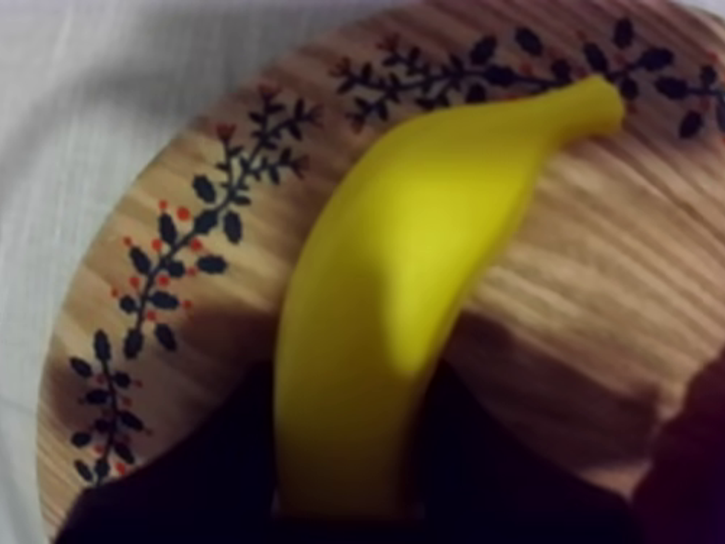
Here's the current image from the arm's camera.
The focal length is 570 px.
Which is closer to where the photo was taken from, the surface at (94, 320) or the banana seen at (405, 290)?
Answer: banana seen at (405, 290)
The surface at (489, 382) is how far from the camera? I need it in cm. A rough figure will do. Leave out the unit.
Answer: 13
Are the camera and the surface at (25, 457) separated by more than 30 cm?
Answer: No.
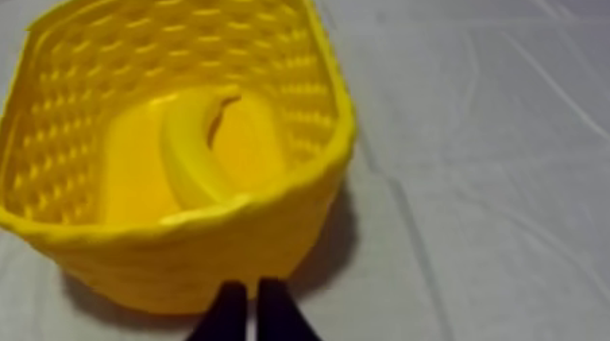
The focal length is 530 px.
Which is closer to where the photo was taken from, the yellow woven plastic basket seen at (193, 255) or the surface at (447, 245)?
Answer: yellow woven plastic basket seen at (193, 255)
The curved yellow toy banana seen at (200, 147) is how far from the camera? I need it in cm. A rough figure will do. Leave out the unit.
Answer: 35
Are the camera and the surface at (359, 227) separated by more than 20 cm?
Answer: Yes.
